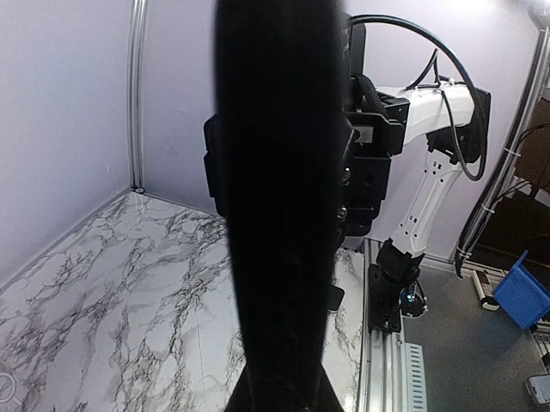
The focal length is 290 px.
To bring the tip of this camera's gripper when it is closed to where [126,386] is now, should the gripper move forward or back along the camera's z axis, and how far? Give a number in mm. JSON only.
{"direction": "forward", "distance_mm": 246}

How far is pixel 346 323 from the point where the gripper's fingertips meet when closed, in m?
0.476

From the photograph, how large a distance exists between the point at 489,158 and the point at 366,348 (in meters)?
0.545

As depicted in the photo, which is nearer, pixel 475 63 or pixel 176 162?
pixel 475 63

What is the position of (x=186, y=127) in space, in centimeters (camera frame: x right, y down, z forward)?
(-26.4, -23.6, 76.1)

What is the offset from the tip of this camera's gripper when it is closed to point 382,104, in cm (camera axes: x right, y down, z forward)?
(9.0, -14.9, 14.3)

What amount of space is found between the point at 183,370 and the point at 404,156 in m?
0.660

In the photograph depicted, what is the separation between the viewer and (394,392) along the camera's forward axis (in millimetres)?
399

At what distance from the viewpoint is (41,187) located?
505 mm

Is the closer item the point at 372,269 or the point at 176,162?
the point at 372,269

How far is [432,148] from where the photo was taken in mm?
432

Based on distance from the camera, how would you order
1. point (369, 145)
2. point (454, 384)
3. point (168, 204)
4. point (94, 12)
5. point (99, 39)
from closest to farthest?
point (369, 145) < point (454, 384) < point (94, 12) < point (99, 39) < point (168, 204)

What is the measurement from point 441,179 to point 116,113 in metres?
0.812

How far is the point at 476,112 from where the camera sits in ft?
1.083

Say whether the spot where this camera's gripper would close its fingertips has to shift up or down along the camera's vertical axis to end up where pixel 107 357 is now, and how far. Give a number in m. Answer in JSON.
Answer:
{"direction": "down", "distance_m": 0.182}

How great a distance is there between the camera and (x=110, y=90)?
2.116 ft

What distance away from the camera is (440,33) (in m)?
0.498

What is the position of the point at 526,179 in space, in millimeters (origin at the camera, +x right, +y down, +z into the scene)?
(627, -82, 553)

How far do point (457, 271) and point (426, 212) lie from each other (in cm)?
37.4

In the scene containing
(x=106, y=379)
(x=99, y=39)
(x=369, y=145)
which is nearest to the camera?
(x=369, y=145)

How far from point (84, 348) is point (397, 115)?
1.811 feet

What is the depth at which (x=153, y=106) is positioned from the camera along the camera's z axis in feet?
2.464

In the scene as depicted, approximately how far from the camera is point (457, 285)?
65.6 cm

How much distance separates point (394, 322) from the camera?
53.0cm

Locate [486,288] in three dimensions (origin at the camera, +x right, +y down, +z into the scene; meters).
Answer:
(0.559, 0.209, 0.631)

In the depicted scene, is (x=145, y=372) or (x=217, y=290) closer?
(x=145, y=372)

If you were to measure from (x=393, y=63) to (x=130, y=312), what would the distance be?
29.41 inches
